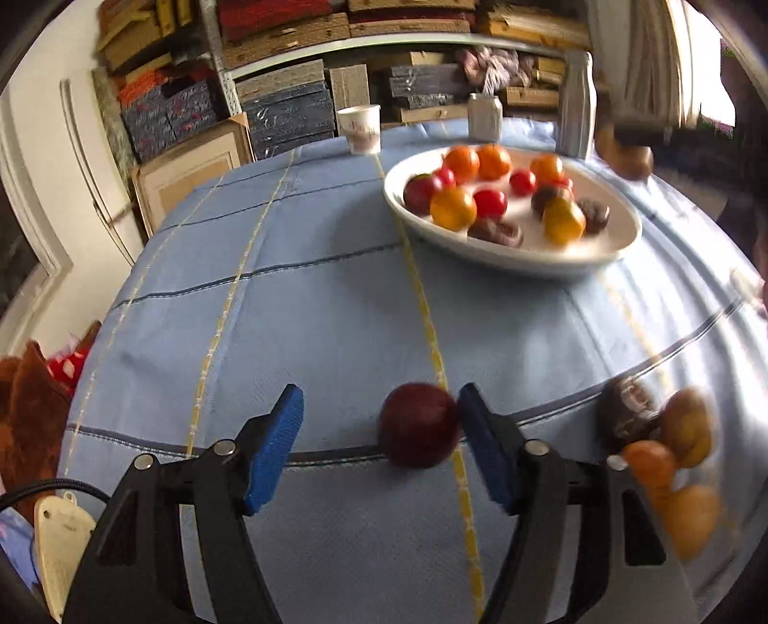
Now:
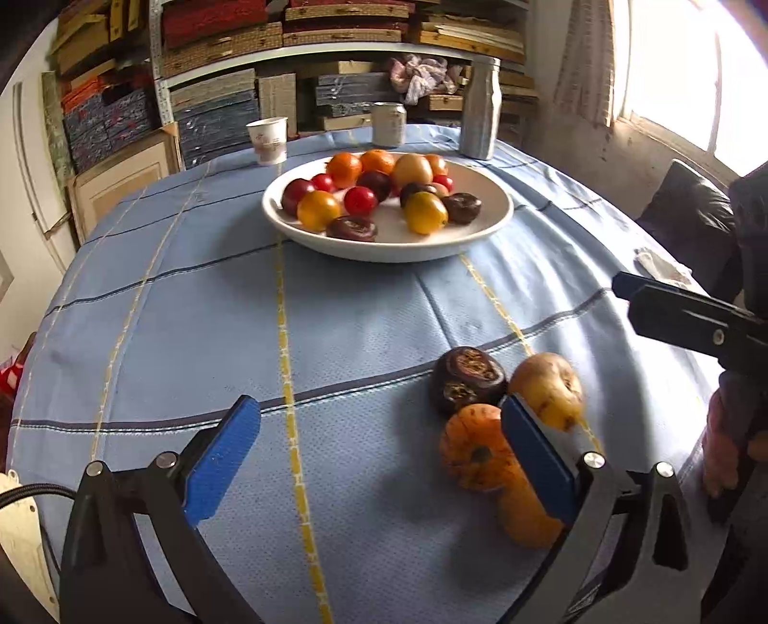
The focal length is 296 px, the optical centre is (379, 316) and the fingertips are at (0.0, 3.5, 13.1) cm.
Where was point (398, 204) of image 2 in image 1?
[529, 208]
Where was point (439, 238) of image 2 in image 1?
[576, 248]
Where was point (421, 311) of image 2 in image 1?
[574, 331]
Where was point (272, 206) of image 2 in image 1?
[396, 200]
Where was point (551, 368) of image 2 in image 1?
[699, 405]
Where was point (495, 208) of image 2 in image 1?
[621, 218]
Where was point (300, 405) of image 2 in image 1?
[467, 441]
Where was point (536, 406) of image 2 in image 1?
[689, 442]
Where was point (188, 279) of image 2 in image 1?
[296, 278]
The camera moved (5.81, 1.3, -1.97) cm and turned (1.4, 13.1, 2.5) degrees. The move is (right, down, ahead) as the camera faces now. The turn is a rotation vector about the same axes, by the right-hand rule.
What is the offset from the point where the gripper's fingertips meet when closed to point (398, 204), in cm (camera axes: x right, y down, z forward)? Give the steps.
In image 1: (529, 208)
Lens distortion: too large to triangulate
Estimated depth ≈ 30.6 cm
Right of the camera ≈ 2.0 cm
Down from the camera ≈ -12.2 cm
From the fingertips = (right, down, depth) − fingertips = (2.0, -12.2, 30.6) − (0.0, 3.5, 13.1) = (2.0, -15.7, 17.5) cm
Would the fingertips close on that exact spot? no
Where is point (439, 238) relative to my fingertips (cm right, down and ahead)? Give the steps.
In image 1: (576, 248)
Lens distortion: too large to triangulate
Estimated depth ≈ 25.6 cm
Right of the camera ≈ 5.3 cm
Down from the camera ≈ -7.0 cm
From the fingertips = (right, down, depth) − fingertips = (5.3, -7.0, 25.6) − (0.0, 3.5, 13.1) = (5.3, -10.5, 12.5) cm
Would the fingertips close on that exact spot? no
